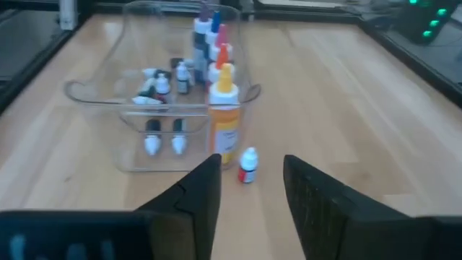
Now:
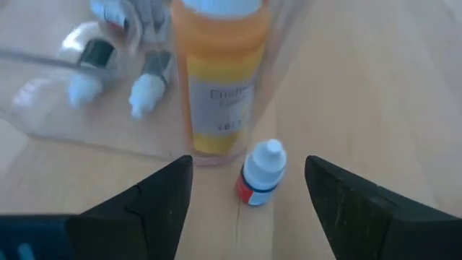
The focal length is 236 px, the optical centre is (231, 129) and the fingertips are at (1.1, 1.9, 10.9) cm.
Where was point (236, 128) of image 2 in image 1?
[234, 148]
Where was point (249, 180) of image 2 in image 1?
[244, 166]
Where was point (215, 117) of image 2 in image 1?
[226, 143]
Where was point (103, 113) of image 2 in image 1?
[163, 154]
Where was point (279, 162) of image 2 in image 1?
[255, 154]
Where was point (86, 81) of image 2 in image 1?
[153, 140]
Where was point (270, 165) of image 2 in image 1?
[252, 157]
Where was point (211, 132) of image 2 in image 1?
[224, 151]
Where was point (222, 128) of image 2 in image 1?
[227, 149]
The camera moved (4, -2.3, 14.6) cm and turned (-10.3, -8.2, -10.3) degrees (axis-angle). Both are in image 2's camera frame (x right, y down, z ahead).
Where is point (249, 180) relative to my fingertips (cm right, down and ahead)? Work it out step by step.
Match in image 1: (244, 166)
Lens distortion: small
Corrected for the turn = (244, 166) rotated by (10.3, 8.2, 10.3) degrees = (275, 128)
Parallax in y = 128 − 180 = -52 px
Pixels from centre = 128 − 129 = -1 px
Depth = (focal length × move down − pixels from centre × move ahead) ÷ parallax = (236 × (-2.3) − (-1) × 14.6) ÷ (-52) = (-542.8 − (-14.6)) ÷ (-52) = -528.2 ÷ (-52) = 10.2 cm
Right of the camera = (x − centre x) × depth ÷ focal length = (249 − 231) × 10.2 ÷ 236 = 0.8 cm
Down from the camera = (y − centre y) × depth ÷ focal length = (180 − 129) × 10.2 ÷ 236 = 2.2 cm
Offset = (right, down, depth) − fingertips = (0.8, 2.2, 10.2) − (1.1, 1.9, 10.9) = (-0.3, 0.3, -0.7) cm
Between the fingers? yes
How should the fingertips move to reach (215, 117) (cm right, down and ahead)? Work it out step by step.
Match in image 1: (226, 143)
Lens distortion: small
Corrected for the turn = (226, 143) rotated by (10.3, 8.2, 10.3) degrees = (261, 102)
Parallax in x = 261 − 215 = 46 px
Pixels from centre = 261 − 231 = 30 px
Depth = (focal length × move right − pixels from centre × move ahead) ÷ parallax = (236 × 4 − 30 × 14.6) ÷ 46 = (944 − 438) ÷ 46 = 506 ÷ 46 = 11.0 cm
Right of the camera = (x − centre x) × depth ÷ focal length = (215 − 231) × 11.0 ÷ 236 = -0.7 cm
Down from the camera = (y − centre y) × depth ÷ focal length = (117 − 129) × 11.0 ÷ 236 = -0.6 cm
Offset = (right, down, depth) − fingertips = (-0.7, -0.6, 11.0) − (1.1, 1.9, 10.9) = (-1.8, -2.5, 0.1) cm
Between the fingers? no
